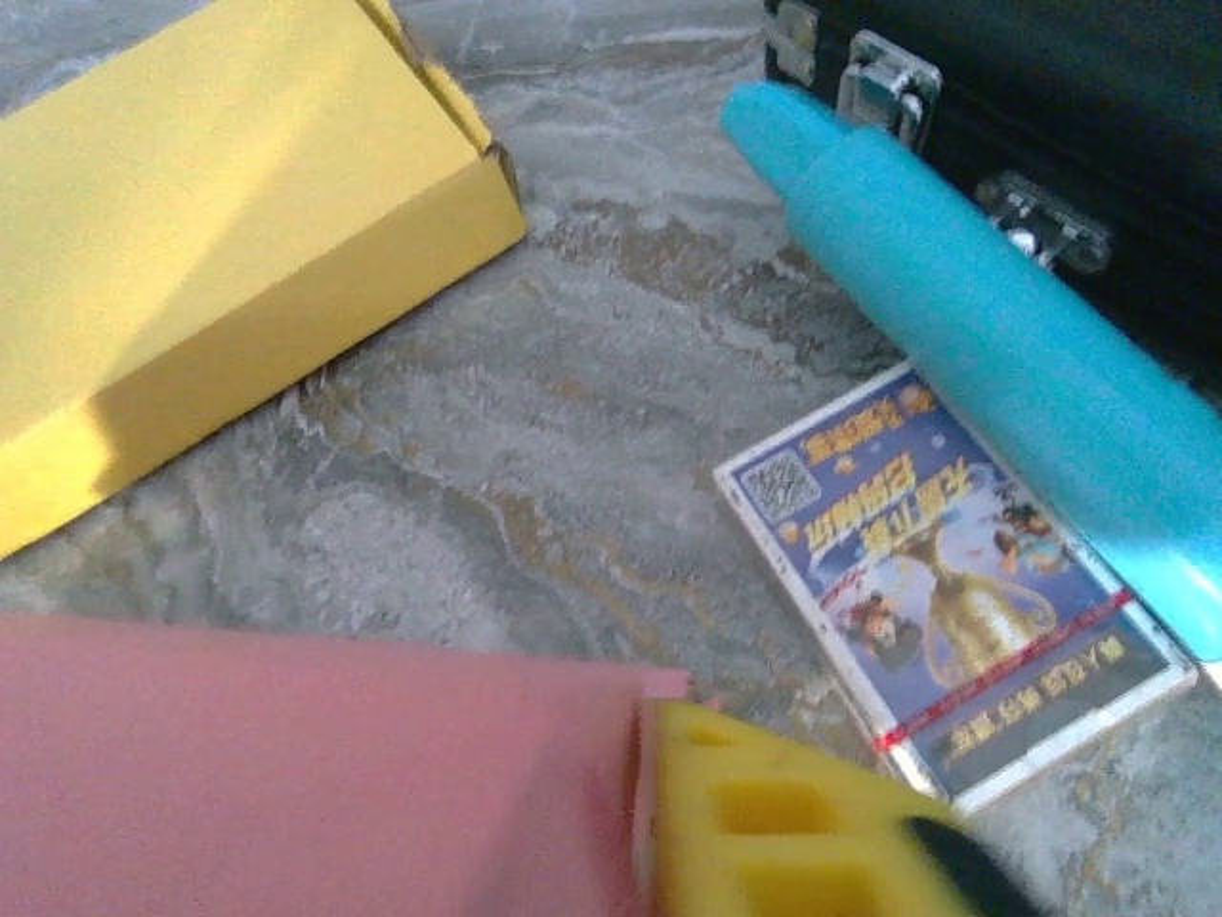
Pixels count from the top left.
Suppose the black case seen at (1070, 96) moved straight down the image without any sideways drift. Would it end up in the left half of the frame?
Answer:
no
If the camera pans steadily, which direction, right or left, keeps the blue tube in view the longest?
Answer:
right
